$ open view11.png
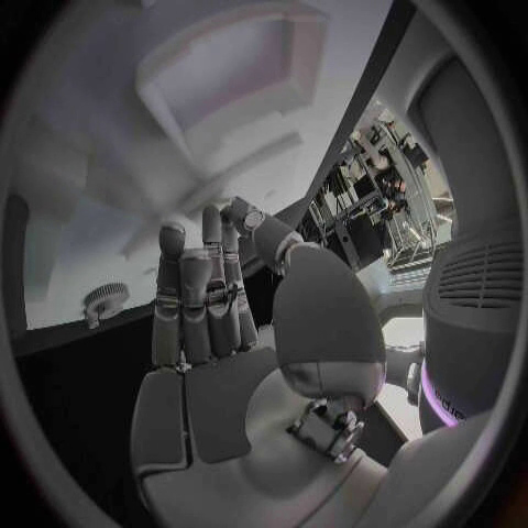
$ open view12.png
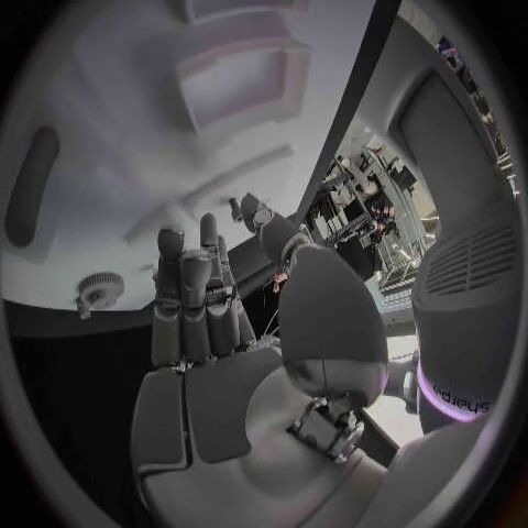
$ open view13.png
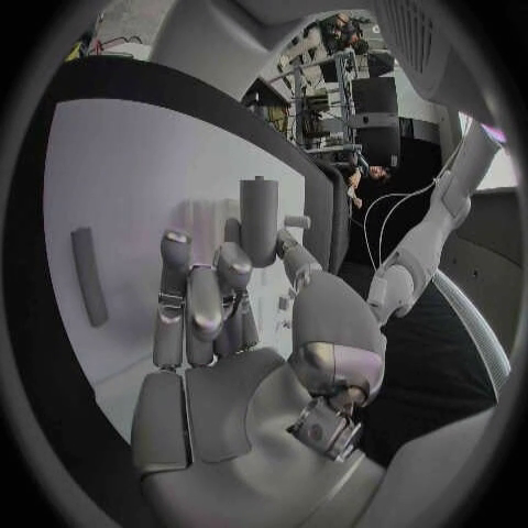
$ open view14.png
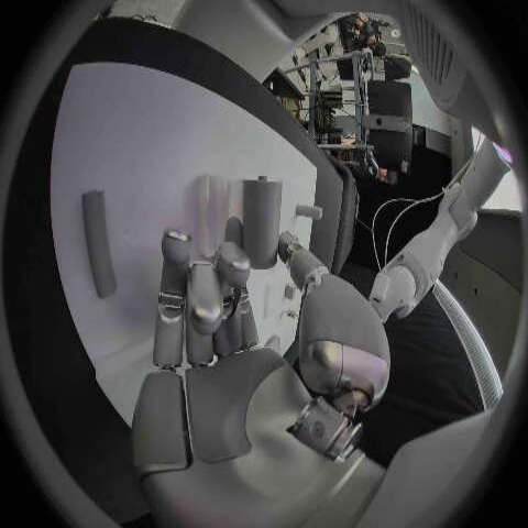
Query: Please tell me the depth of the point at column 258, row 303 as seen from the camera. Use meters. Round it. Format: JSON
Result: {"value_m": 0.21}
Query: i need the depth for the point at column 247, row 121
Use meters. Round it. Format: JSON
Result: {"value_m": 0.14}
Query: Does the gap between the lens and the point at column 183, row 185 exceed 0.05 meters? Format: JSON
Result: {"value": true}
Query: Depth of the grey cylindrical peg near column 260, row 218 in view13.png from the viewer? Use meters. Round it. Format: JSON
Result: {"value_m": 0.11}
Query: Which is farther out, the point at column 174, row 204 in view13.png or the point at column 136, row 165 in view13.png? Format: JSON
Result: {"value": "point at column 174, row 204 in view13.png"}
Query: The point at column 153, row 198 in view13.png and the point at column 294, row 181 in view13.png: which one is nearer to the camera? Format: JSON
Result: {"value": "point at column 153, row 198 in view13.png"}
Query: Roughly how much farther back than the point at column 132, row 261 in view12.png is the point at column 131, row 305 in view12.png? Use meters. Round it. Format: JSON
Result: {"value_m": 0.09}
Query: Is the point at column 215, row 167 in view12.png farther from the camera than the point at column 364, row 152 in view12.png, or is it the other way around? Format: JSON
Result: {"value": "point at column 364, row 152 in view12.png"}
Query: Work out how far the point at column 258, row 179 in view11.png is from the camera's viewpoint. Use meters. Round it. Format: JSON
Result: {"value_m": 0.13}
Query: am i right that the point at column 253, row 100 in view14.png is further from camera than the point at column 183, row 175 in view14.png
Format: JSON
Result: {"value": true}
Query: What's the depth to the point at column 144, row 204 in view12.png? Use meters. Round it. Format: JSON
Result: {"value_m": 0.09}
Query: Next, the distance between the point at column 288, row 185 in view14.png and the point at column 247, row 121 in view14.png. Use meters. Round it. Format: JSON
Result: {"value_m": 0.10}
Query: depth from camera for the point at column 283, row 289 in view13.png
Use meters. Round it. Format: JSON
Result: {"value_m": 0.28}
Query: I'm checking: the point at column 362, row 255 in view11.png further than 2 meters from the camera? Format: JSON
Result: {"value": false}
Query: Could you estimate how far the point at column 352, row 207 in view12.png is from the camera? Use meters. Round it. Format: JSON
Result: {"value_m": 1.30}
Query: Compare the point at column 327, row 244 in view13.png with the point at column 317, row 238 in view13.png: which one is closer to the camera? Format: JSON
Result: {"value": "point at column 317, row 238 in view13.png"}
